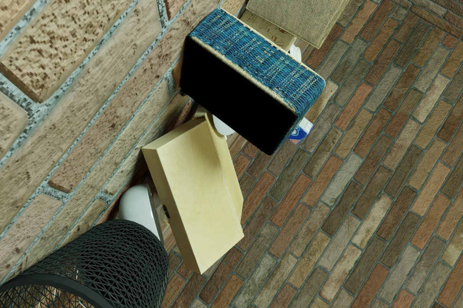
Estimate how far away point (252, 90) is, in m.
0.59
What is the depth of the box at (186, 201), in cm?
81.4
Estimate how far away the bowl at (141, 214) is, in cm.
78.2
